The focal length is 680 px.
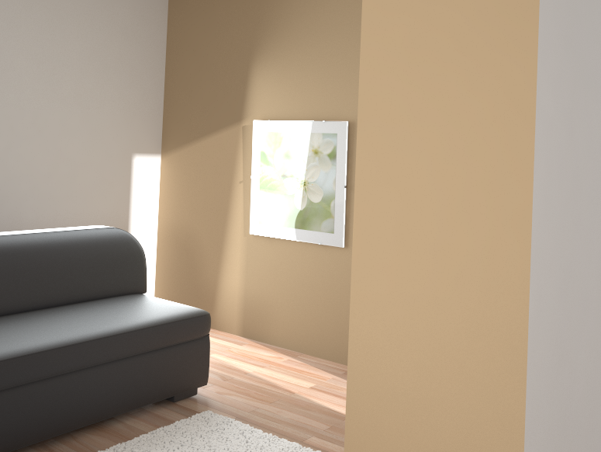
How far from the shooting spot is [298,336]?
15.6 ft

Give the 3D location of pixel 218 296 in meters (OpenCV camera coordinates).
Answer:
(-0.61, 0.52, 5.20)

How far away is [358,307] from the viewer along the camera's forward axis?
0.98 m

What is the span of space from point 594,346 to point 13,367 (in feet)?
8.12

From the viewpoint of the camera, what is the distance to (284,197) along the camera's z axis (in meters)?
4.72

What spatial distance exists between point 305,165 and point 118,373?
1875mm

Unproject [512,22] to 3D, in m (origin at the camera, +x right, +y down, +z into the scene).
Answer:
(0.26, -0.25, 0.81)

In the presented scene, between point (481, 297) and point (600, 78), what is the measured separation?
421mm

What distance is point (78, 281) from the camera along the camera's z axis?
3818 millimetres

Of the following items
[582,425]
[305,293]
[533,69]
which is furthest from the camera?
[305,293]

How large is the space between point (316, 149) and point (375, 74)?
3.60 meters

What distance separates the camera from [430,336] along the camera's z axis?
0.92 m

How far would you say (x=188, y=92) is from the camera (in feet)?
17.4

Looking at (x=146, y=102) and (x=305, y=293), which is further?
(x=146, y=102)

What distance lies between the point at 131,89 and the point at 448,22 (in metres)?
4.66

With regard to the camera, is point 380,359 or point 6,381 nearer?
point 380,359

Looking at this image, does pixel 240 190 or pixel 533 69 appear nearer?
pixel 533 69

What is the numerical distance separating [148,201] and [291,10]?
1.93m

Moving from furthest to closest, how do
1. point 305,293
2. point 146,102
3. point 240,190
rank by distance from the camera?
point 146,102
point 240,190
point 305,293

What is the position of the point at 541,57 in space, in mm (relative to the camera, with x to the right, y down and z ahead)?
(293, -203, 812)

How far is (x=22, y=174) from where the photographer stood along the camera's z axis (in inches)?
180

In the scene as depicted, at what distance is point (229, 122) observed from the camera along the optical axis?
5039 millimetres

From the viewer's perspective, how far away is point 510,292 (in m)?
0.85
